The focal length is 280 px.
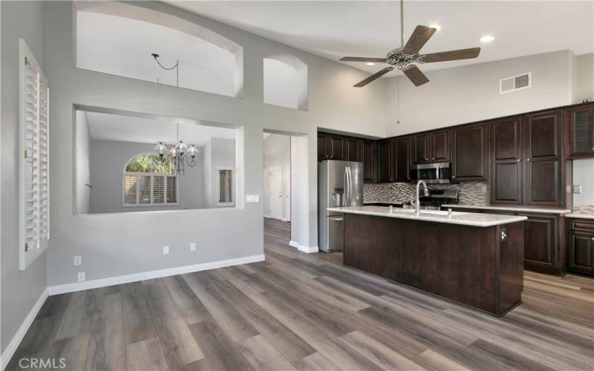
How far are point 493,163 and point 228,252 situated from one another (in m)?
4.51

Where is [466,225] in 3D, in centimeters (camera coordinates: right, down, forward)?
(168, 39, 278)

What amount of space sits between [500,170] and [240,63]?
4491mm

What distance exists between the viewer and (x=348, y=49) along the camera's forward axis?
184 inches

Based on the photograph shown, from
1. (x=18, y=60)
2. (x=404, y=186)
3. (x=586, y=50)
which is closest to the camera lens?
(x=18, y=60)

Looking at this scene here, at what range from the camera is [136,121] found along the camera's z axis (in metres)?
7.86

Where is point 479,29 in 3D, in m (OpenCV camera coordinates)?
(2.42, -2.07, 3.72)

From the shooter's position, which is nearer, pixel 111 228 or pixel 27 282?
pixel 27 282

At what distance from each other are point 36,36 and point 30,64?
2.17 ft

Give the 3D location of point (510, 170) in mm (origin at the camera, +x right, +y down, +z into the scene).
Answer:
(3372, -240, 4426)

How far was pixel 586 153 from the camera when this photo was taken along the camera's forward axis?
377 centimetres

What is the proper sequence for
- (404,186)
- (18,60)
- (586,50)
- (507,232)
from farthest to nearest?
1. (404,186)
2. (586,50)
3. (507,232)
4. (18,60)

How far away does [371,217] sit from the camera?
3.81m

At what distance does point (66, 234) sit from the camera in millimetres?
3164

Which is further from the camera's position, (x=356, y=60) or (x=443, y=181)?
(x=443, y=181)

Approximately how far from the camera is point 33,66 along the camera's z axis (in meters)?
2.47

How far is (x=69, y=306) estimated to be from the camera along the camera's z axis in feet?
9.21

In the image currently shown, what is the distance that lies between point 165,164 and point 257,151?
7.62 meters

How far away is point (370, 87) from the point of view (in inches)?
238

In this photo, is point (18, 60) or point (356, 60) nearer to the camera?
point (18, 60)

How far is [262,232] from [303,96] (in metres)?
2.57

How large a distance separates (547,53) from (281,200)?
7904mm

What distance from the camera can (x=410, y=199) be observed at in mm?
6121
